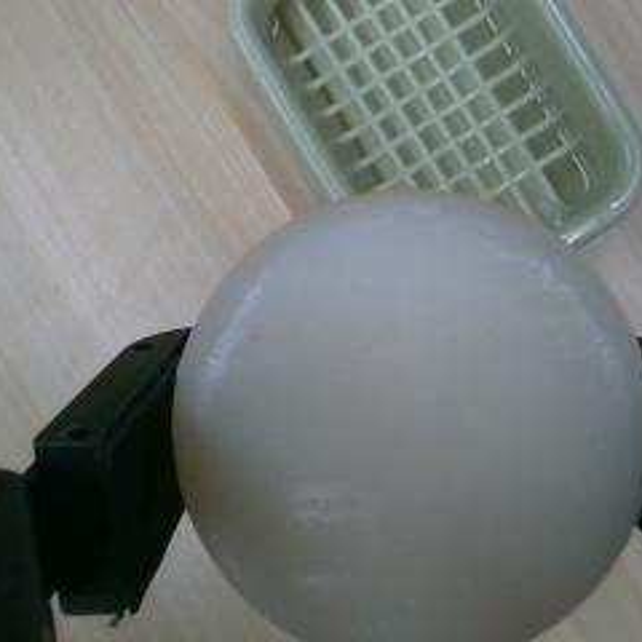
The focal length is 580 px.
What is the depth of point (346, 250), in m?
0.073
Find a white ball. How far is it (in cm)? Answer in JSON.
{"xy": [415, 429], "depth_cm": 7.2}
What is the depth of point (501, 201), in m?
0.188
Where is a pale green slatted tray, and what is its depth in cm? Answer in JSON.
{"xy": [448, 94], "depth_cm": 18.9}
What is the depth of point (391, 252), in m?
0.072
